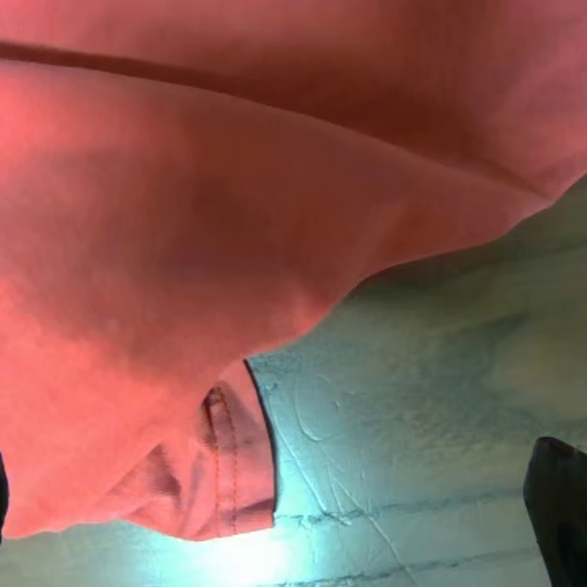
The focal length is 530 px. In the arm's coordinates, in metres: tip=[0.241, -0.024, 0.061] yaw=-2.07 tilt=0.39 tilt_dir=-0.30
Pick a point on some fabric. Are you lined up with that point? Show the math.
Fabric: pixel (119, 178)
Spot straight below the gripper: (280, 389)
Offset right in the picture ≈ -0.051 m
Offset up in the picture ≈ 0.067 m
Picture right, in the arm's axes = (cos(yaw), sin(yaw)) = (cos(-2.07), sin(-2.07)) = (-0.479, -0.878)
Picture up, in the arm's axes = (-sin(yaw), cos(yaw)) = (0.878, -0.479)
Move = offset right × picture right + offset up × picture up = -0.051 × (-0.479, -0.878) + 0.067 × (0.878, -0.479) = (0.083, 0.013) m
New position = tip + move = (0.241, -0.024) + (0.083, 0.013) = (0.324, -0.011) m
Length of the move = √(0.083² + 0.013²) = 0.084 m
Lined up (within 0.02 m)? 0.084 ≥ 0.02, so no
